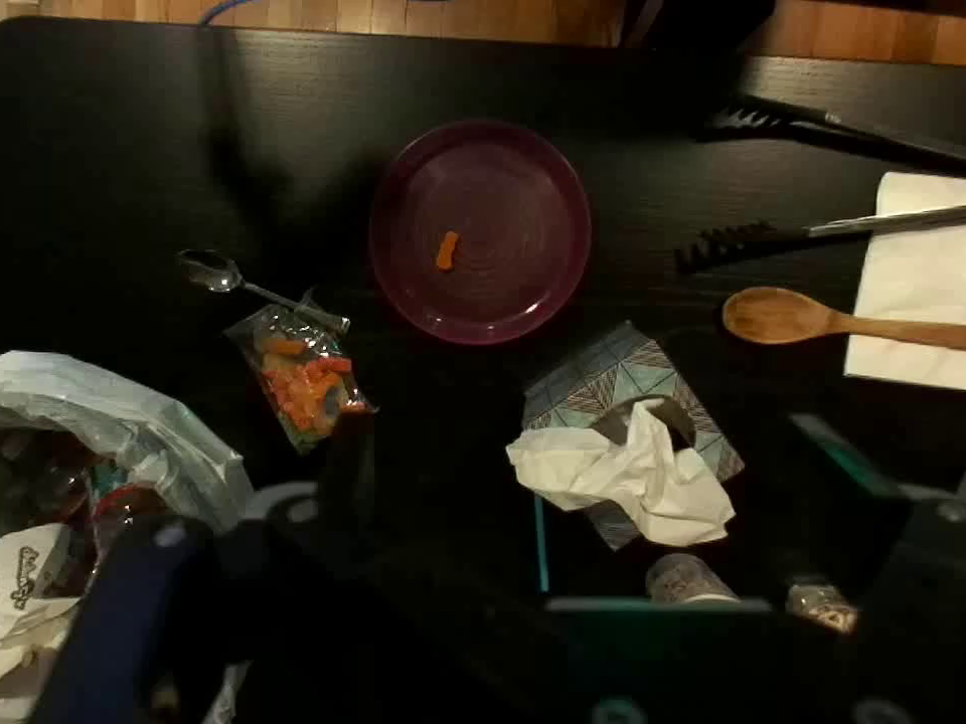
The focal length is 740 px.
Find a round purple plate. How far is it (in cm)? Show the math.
Pixel: (483, 182)
Edge pixels: (454, 342), (506, 125)
Size in pixels = √((506 - 454)² + (342 - 125)²) = 223 px
Physical size ≈ 18.4 cm
Depth = focal length · physical size / size in pixels = 740 · 18.4 / 223 = 61.1 cm
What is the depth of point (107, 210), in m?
0.673
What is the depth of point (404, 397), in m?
0.661
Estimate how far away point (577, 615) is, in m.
0.092
